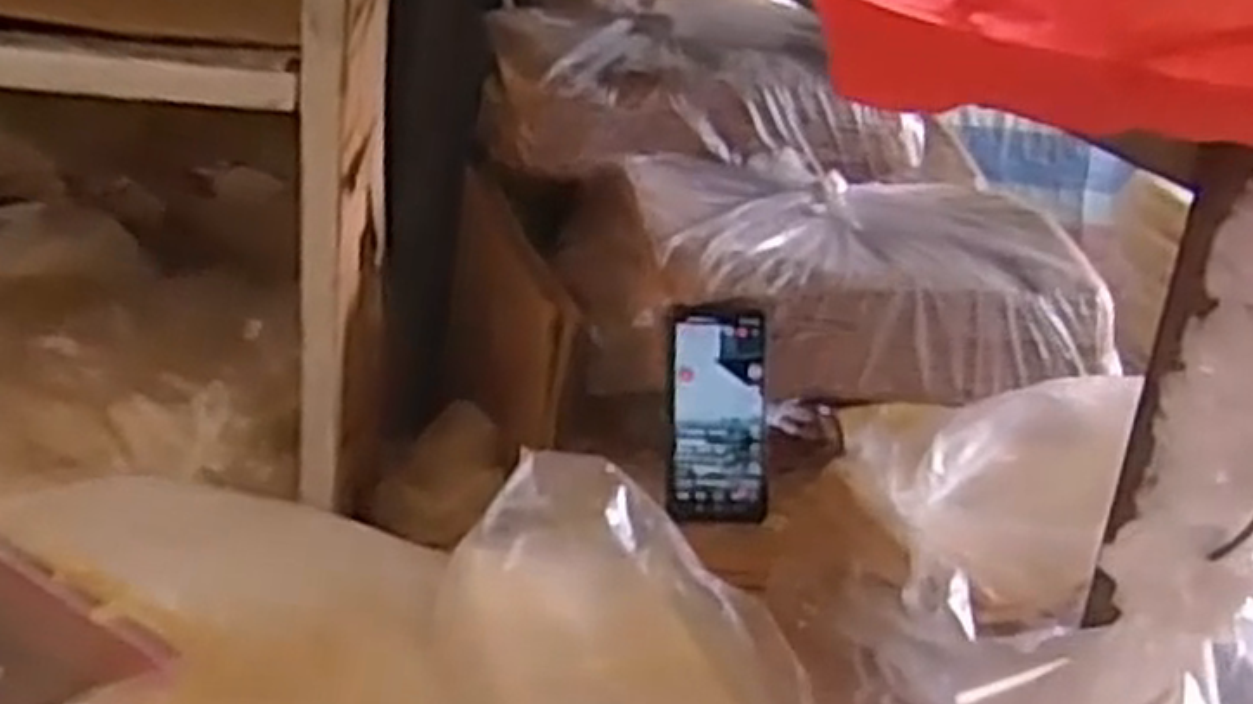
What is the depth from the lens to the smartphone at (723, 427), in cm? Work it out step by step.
Edge pixels: (717, 307), (717, 521)
Actual size across the view: about 15.8 cm
Size in pixels = 521 - 307 = 214 px
Focal length: about 1370 px
Depth = focal length * actual size / size in pixels = 1370 * 15.8 / 214 = 101.1 cm
